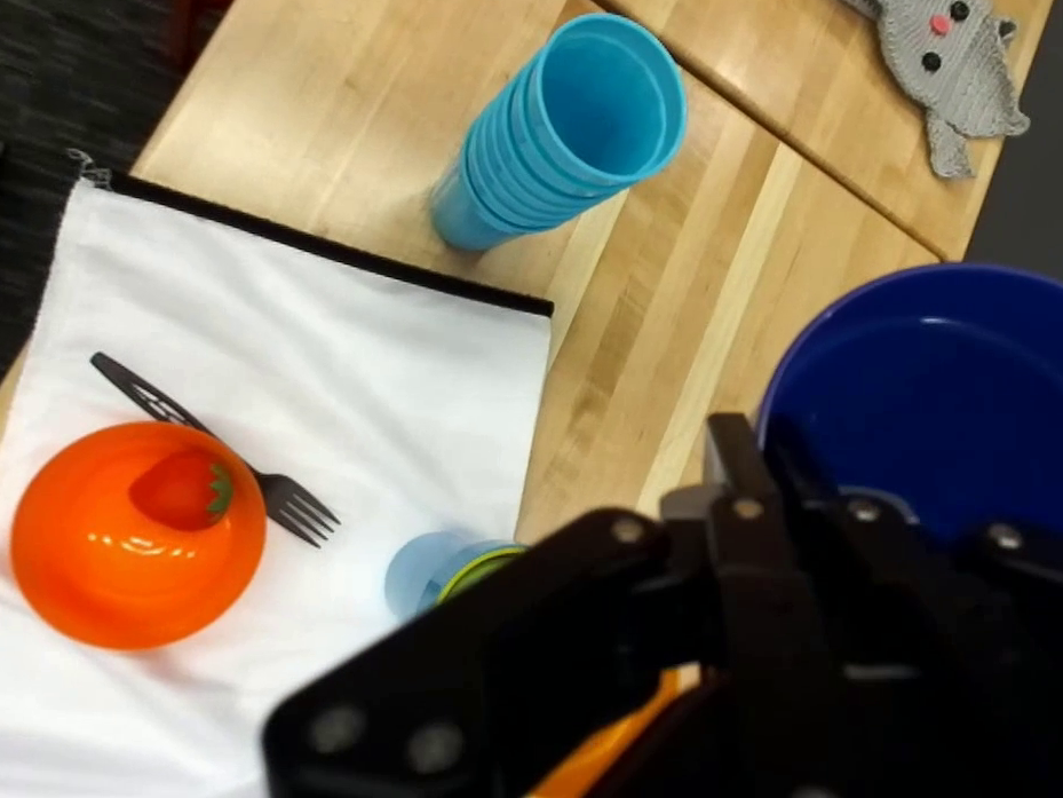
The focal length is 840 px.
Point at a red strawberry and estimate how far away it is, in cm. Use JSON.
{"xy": [183, 487], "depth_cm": 46.0}
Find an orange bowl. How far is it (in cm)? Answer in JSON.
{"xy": [128, 582], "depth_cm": 46.7}
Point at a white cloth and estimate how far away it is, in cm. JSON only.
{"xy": [357, 376], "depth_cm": 53.5}
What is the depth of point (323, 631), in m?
0.518
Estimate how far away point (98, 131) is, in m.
1.293
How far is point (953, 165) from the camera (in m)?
0.767
